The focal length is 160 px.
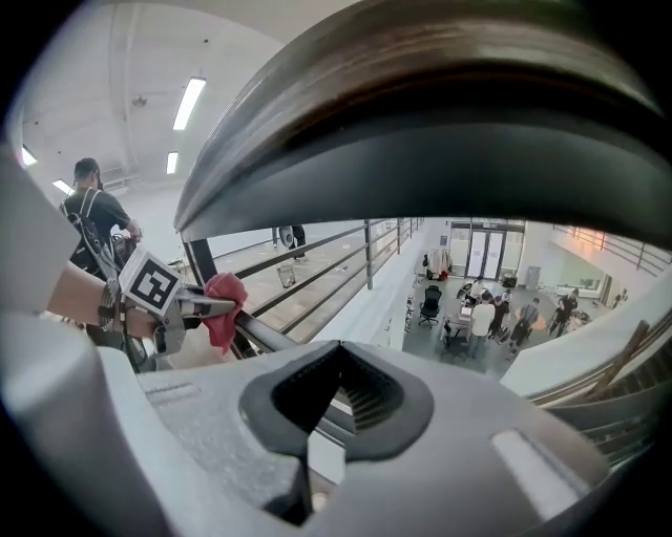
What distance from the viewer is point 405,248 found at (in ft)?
9.45

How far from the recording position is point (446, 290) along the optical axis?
5783 millimetres

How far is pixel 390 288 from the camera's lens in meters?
1.57

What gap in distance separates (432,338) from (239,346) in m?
4.85

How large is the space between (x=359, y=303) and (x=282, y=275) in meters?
1.16

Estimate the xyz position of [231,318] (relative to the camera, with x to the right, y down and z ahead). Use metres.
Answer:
(-0.222, 0.108, 0.276)

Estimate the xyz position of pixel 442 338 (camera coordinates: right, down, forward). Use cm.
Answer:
(280.9, 201.5, 371.0)

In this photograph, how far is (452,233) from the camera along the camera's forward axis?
6208mm

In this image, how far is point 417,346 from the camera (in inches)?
145.64

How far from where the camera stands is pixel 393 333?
9.964 feet

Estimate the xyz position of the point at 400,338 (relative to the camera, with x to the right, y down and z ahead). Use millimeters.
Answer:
(1252, 1529, 3034)

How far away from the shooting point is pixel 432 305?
4316 mm

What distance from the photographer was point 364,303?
1.39 metres

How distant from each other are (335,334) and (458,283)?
7291 mm

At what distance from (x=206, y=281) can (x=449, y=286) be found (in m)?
7.58

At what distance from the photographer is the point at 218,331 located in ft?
0.82
